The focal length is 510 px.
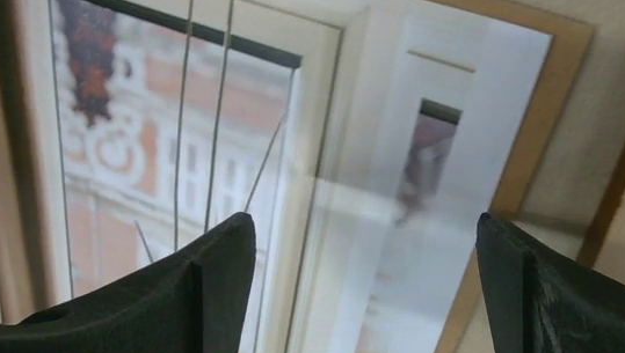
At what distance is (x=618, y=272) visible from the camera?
0.142 metres

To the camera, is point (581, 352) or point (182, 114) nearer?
point (581, 352)

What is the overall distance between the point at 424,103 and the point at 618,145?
0.055 m

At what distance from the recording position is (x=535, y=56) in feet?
0.424

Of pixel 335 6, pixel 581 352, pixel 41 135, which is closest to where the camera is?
pixel 581 352

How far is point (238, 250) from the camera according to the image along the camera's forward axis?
13.2 cm

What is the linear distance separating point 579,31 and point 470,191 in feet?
0.182

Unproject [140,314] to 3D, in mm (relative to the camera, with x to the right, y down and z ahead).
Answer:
(-26, 21, 80)

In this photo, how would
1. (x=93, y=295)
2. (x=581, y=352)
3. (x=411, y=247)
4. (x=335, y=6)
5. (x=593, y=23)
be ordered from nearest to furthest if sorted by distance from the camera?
(x=581, y=352), (x=93, y=295), (x=593, y=23), (x=335, y=6), (x=411, y=247)

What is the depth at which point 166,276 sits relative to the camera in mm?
99

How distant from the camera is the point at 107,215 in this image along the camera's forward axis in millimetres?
224

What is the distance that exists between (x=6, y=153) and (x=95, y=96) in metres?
0.066

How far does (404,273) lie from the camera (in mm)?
174

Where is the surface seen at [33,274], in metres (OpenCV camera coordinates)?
(-0.137, 0.049, 0.265)

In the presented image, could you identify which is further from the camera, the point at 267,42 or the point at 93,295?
the point at 267,42

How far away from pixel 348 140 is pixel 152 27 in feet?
0.256

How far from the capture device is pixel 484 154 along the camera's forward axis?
14.6 centimetres

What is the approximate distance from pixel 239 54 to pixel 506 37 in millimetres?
84

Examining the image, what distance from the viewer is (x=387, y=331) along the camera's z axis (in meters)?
0.186

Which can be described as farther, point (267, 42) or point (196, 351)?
point (267, 42)

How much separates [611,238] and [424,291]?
0.207 feet

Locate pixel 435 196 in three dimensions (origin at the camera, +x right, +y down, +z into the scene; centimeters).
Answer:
(3.9, 0.6, 15.8)

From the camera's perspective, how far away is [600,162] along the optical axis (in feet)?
0.436
